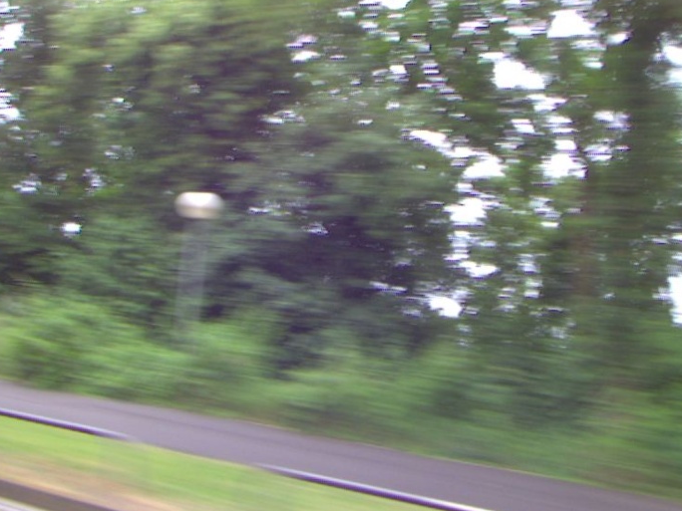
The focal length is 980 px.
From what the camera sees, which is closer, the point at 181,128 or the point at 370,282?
the point at 370,282

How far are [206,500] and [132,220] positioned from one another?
1557cm

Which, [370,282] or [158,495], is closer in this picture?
[158,495]

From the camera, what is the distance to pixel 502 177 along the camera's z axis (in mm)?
34984

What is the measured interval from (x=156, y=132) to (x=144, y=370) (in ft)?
29.4

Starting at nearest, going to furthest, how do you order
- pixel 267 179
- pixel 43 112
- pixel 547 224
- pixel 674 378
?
pixel 674 378
pixel 267 179
pixel 43 112
pixel 547 224

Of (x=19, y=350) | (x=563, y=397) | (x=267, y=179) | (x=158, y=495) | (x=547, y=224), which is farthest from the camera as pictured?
(x=547, y=224)

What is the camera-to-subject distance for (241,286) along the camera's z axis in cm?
2084

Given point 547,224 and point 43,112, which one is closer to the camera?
point 43,112

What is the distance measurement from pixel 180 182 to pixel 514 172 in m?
13.7

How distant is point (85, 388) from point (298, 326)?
7088 mm

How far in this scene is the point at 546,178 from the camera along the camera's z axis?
31540 mm

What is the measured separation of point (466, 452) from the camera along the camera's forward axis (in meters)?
11.8

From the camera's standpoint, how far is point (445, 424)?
40.8ft

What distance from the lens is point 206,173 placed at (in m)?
22.2

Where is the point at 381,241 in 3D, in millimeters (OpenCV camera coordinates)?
(840, -256, 21121)

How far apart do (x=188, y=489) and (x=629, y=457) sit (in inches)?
227

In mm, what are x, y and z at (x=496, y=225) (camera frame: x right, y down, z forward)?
(5144, -923, 33410)

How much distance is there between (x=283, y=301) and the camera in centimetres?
2017

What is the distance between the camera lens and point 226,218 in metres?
21.3

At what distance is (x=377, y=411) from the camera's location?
498 inches

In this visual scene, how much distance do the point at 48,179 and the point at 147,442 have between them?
54.7ft

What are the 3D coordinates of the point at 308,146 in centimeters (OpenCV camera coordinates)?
(-75, -226, 2192)
